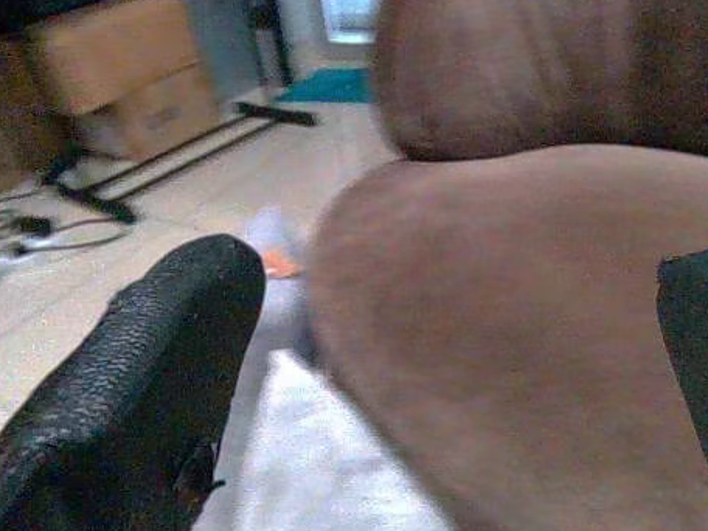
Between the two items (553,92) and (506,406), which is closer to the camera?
(506,406)

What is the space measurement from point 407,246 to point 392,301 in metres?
0.073

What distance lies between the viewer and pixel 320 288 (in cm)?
62.6

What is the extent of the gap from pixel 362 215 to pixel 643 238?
0.954ft

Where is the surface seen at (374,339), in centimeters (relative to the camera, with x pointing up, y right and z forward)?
(-6.1, 1.8, 53.2)

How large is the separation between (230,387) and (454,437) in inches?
14.94

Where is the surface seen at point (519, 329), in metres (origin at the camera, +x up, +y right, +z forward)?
(-0.049, 0.125, 0.472)

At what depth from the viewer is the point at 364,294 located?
57.3 centimetres

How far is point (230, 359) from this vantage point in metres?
0.090

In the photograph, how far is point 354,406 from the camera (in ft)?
1.754

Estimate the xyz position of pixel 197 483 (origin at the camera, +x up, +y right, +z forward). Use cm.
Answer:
(-2.6, -1.9, 8.0)

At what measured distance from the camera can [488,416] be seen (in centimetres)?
43.7

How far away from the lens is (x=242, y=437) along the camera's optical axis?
0.648 m

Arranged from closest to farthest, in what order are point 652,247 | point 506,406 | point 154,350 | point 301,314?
point 154,350, point 506,406, point 652,247, point 301,314

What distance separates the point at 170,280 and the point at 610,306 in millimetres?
443

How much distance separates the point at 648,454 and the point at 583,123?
511 mm

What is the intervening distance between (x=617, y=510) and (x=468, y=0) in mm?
579

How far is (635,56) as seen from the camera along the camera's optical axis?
0.712m

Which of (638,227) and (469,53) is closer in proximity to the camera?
(638,227)

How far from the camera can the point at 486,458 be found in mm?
423

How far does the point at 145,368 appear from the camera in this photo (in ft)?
0.223

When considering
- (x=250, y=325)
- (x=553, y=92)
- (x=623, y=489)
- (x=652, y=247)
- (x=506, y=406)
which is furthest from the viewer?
(x=553, y=92)
